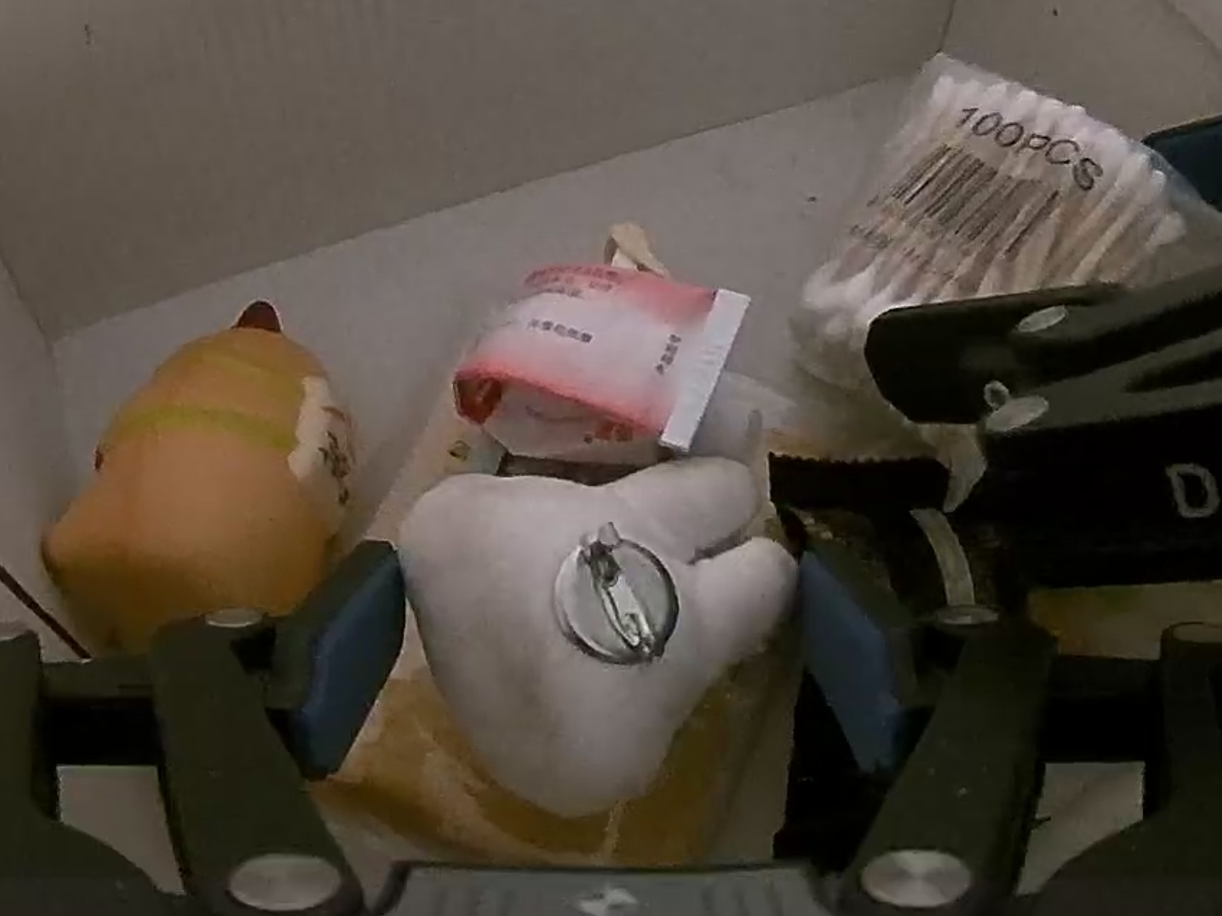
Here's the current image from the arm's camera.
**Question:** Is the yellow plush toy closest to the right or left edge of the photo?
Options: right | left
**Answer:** left

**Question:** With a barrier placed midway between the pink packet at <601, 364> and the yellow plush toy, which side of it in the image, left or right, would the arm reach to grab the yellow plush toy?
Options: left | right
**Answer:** left

